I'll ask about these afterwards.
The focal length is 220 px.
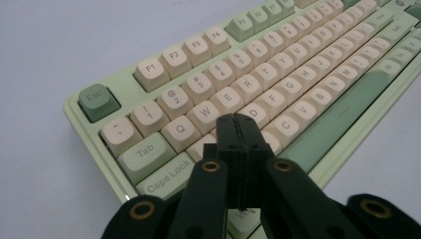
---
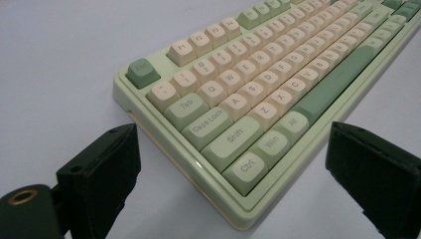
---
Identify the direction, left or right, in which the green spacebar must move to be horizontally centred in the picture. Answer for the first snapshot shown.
Left
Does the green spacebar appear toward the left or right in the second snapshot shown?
Right
